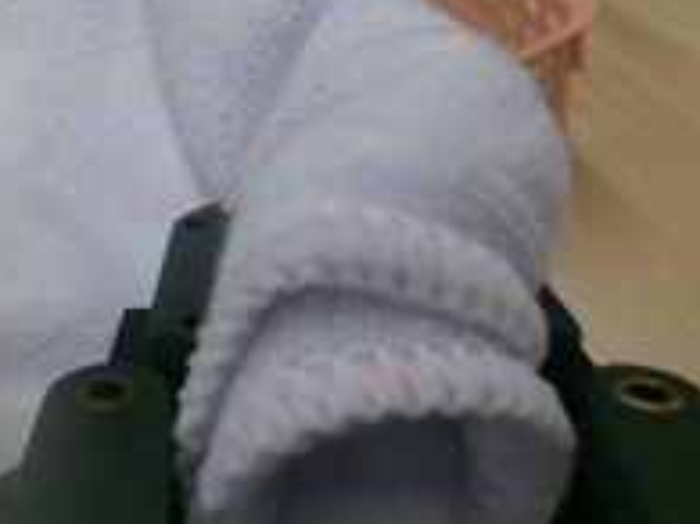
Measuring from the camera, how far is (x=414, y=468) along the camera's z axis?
3.02 inches

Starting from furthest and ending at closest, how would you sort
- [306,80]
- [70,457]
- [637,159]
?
[637,159] > [306,80] > [70,457]

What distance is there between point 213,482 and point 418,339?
0.021 m

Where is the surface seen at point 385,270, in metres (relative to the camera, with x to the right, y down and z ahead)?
(0.003, 0.001, 0.066)

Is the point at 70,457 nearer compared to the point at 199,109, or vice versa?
the point at 70,457

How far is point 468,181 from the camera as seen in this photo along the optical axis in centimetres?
7.4

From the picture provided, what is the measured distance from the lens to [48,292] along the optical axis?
139 millimetres

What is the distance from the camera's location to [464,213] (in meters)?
0.074

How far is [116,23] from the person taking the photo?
0.502ft

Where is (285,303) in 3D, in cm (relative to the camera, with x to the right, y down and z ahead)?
(-0.6, 0.4, 6.9)

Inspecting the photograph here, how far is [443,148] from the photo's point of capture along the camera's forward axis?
76 mm

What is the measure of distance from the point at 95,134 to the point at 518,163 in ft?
0.320

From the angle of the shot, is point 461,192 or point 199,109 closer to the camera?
point 461,192

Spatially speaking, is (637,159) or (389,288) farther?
(637,159)

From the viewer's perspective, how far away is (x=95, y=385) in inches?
2.83

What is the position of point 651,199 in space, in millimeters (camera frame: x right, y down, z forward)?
(123, -26, 336)

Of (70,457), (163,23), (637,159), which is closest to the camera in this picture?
(70,457)

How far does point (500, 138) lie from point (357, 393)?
0.104 feet

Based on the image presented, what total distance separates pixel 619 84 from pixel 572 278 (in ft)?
0.364

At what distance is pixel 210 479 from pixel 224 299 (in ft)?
0.051

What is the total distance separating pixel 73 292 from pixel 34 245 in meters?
0.013

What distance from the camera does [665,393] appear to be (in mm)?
77

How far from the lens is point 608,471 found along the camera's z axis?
6.9cm
